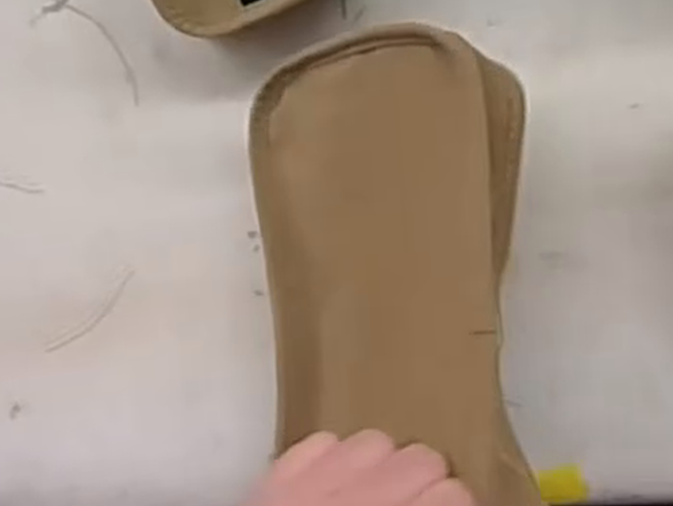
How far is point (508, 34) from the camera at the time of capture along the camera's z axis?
15.90 inches

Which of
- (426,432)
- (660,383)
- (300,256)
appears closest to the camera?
(426,432)

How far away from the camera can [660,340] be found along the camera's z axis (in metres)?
0.39

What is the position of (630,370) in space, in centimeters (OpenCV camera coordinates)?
(11.2, 4.5, 39.0)

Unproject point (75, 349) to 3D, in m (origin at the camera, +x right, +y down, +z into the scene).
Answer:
(-0.108, 0.040, 0.404)

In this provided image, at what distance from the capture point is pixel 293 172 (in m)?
0.35

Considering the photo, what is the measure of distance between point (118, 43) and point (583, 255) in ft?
0.68

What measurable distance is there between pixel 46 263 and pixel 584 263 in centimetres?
21.6

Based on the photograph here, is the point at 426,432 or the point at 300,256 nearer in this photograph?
the point at 426,432

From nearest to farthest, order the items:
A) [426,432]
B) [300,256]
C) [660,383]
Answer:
[426,432] → [300,256] → [660,383]

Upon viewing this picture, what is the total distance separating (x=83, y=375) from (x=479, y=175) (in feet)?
0.61

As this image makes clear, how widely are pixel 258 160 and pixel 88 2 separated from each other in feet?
0.39

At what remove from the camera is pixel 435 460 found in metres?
0.30

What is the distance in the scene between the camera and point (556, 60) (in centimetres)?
40.1

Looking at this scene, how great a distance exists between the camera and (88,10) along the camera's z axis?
41.6 cm

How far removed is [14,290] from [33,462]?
7.1cm

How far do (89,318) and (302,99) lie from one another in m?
0.13

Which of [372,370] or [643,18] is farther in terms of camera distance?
[643,18]

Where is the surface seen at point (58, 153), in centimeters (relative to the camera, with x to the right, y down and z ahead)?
(-11.6, -4.2, 41.0)

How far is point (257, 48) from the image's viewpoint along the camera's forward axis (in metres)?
0.41

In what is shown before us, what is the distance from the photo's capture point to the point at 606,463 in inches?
15.22

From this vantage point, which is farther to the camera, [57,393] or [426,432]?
[57,393]

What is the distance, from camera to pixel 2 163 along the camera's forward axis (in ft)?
1.35
